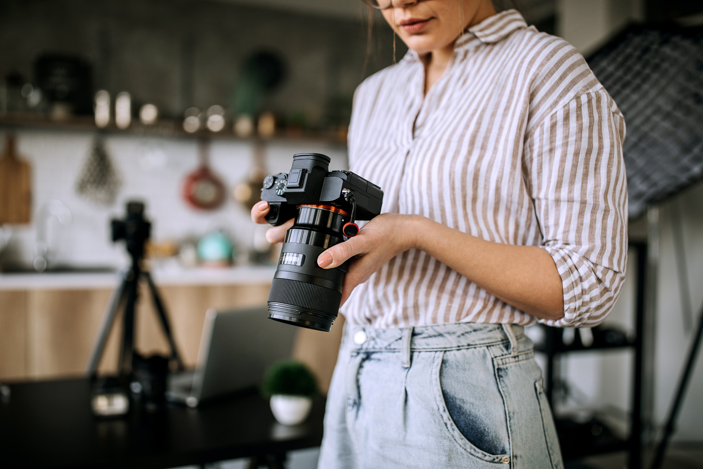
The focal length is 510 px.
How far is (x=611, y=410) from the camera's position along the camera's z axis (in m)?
2.97

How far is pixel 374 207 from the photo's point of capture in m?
0.65

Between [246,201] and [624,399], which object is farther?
[246,201]

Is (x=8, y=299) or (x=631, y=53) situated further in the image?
(x=8, y=299)

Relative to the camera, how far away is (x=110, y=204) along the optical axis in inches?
139

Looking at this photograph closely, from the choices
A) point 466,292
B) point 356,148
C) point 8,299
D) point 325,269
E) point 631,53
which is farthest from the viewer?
point 8,299

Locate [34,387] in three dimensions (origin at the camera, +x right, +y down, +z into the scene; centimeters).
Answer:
(-91, 44, 147)

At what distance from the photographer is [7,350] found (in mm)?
2762

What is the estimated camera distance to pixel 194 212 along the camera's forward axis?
376 centimetres

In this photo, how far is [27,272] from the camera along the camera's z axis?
10.6ft

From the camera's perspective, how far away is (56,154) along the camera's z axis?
11.2 ft

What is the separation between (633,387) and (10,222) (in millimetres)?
3635

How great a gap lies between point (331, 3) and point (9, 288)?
2827mm

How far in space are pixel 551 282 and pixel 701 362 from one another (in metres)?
2.67

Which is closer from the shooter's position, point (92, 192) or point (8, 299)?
point (8, 299)

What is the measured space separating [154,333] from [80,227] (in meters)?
1.05

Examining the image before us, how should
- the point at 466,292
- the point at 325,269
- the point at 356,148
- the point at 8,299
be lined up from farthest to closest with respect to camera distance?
the point at 8,299 → the point at 356,148 → the point at 466,292 → the point at 325,269

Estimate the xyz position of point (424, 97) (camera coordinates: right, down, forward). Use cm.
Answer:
(12, -22, 82)

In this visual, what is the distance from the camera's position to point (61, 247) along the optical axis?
137 inches

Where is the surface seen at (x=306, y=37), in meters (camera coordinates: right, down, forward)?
(-0.35, -1.54, 4.00)

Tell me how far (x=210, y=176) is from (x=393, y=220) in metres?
3.35

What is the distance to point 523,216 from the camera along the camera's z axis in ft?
2.29

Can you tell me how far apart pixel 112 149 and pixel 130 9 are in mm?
967
